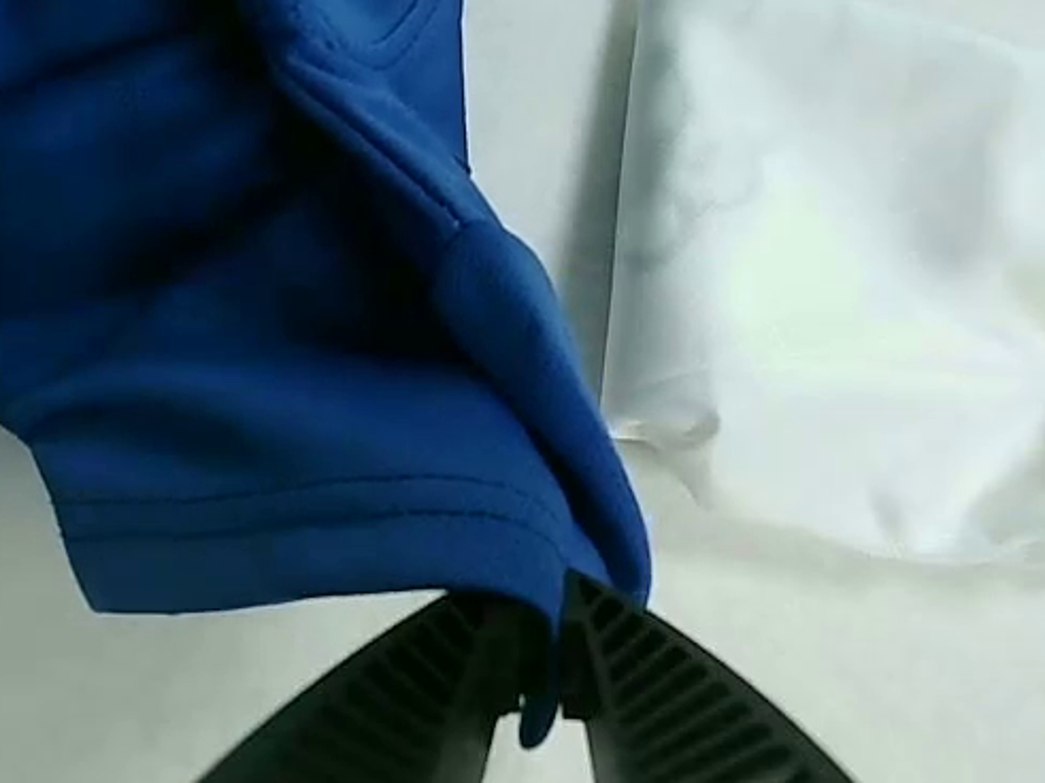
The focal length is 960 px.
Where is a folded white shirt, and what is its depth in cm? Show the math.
Pixel: (901, 307)
Opposite edges: (879, 556), (943, 28)
Size in pixels = √((943 - 879)² + (556 - 28)²) = 532 px
True size ≈ 13.2 cm
Distance from the camera = focal length · true size / size in pixels = 960 · 13.2 / 532 = 23.8 cm
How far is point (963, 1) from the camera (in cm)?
26.8
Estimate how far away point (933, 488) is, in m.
0.233
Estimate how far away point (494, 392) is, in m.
0.153
